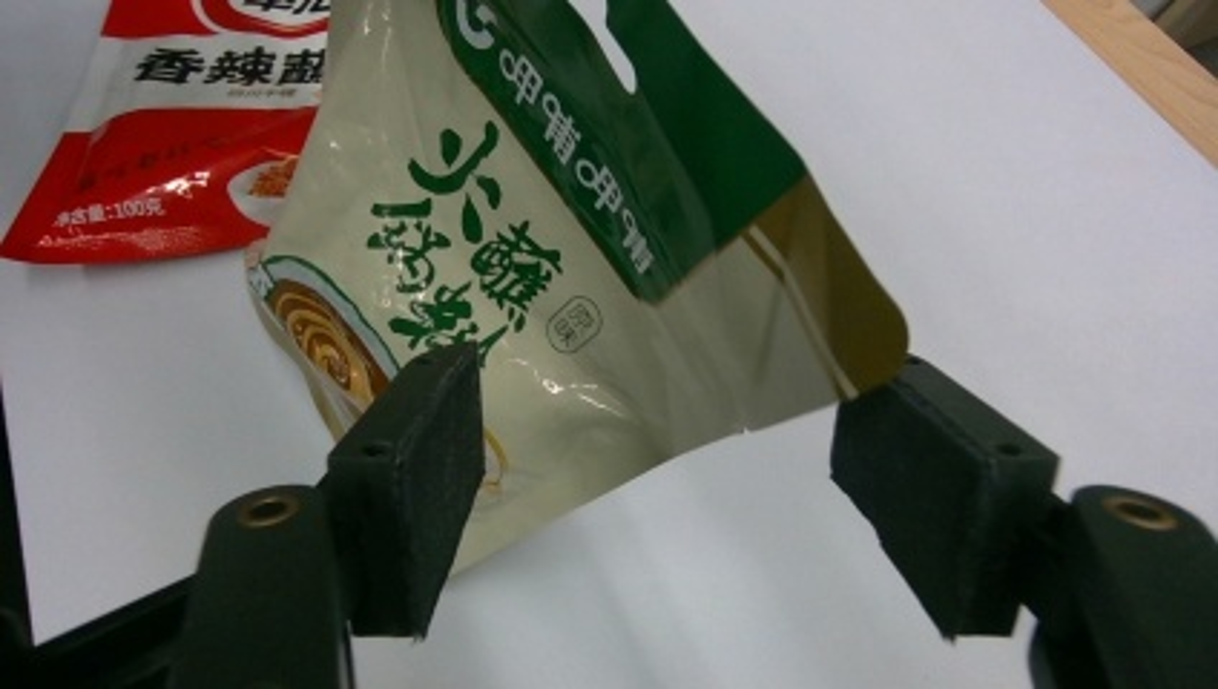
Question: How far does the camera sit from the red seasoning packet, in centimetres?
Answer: The red seasoning packet has a depth from the camera of 23.0 centimetres.

